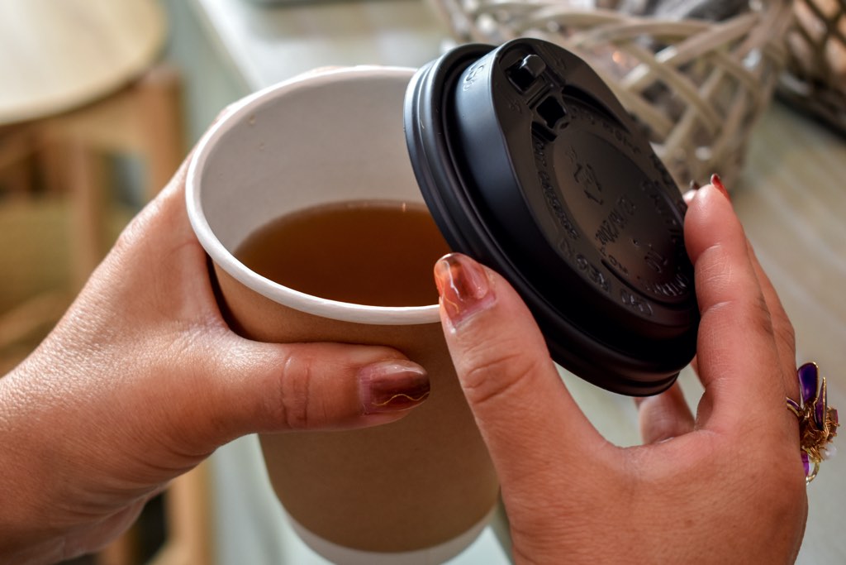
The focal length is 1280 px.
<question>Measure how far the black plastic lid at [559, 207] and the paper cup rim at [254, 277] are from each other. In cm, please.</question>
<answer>around 7.2 cm</answer>
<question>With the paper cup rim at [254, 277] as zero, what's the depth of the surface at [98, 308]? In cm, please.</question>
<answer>around 5.8 cm</answer>
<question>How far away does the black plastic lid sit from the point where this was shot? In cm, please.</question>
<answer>around 29.5 cm</answer>
